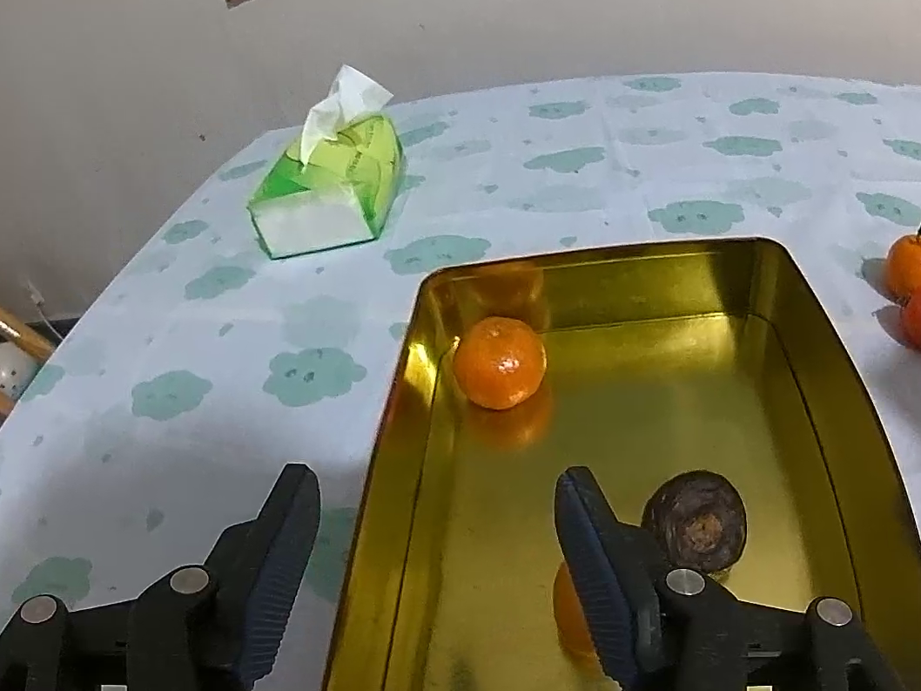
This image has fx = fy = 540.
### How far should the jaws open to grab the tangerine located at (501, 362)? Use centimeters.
4.2 centimeters

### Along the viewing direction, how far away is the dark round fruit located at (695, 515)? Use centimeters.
15.7 centimeters

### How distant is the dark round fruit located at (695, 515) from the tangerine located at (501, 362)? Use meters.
0.105 meters

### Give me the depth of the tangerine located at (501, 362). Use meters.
0.230 meters

